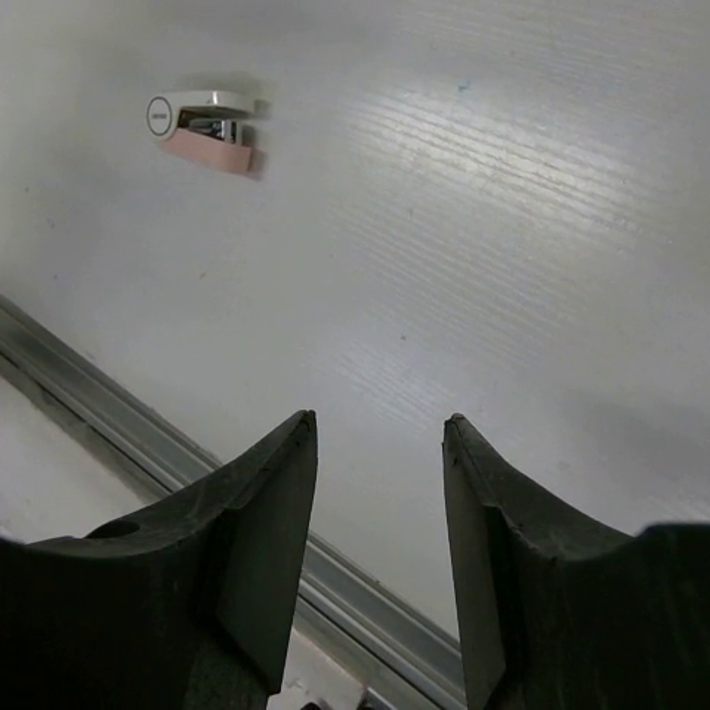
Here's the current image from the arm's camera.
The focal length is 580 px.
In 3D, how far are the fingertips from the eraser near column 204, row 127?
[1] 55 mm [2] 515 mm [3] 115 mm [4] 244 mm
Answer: 4
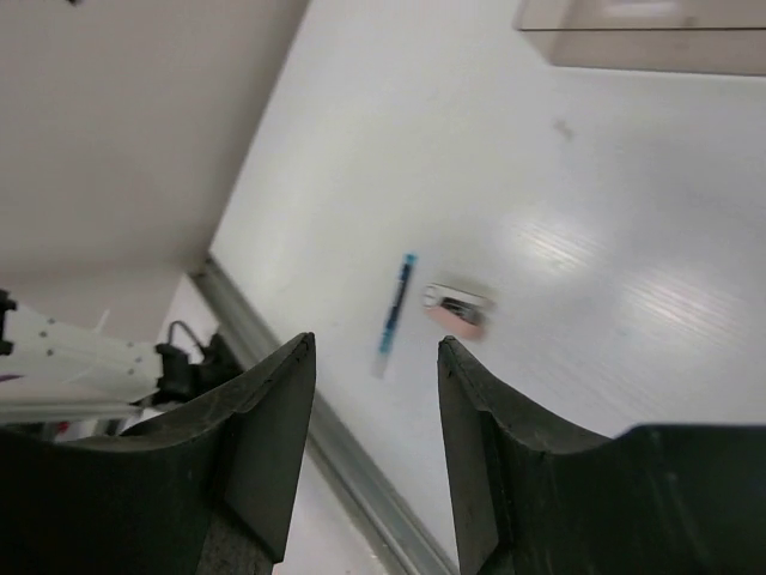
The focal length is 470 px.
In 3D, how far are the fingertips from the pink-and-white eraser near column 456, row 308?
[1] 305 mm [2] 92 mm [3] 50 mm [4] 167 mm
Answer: 1
